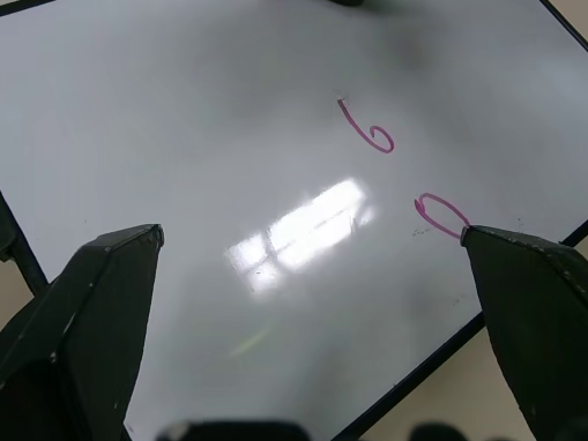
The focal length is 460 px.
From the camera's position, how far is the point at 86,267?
0.072 m

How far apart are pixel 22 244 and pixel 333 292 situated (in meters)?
0.101

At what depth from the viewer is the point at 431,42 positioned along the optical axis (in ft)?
0.758

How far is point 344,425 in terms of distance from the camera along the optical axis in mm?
144

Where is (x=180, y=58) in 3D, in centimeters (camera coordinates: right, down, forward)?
(-4.6, -6.6, 18.3)

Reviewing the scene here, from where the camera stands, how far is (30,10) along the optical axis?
0.169 metres

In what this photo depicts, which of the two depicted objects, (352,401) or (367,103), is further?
(367,103)

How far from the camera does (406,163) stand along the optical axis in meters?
0.196

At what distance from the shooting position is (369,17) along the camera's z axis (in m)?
0.223

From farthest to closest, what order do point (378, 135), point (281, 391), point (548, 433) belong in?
1. point (378, 135)
2. point (281, 391)
3. point (548, 433)

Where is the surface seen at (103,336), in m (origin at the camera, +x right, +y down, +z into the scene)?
(-0.029, 0.018, 0.071)

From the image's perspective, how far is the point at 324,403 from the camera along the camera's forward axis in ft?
0.476

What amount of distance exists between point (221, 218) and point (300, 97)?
0.067 m

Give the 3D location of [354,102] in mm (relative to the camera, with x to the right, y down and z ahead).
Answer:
(26, -52, 201)

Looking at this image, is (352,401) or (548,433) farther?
(352,401)

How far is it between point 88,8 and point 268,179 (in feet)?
0.332

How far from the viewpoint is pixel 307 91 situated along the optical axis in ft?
0.641

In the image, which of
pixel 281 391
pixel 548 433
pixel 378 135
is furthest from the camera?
pixel 378 135

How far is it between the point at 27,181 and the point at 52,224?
0.017m

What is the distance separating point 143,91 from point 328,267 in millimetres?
96

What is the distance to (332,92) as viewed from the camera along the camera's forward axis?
19.9 cm

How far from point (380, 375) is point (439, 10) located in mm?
192

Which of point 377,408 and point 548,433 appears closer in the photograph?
point 548,433
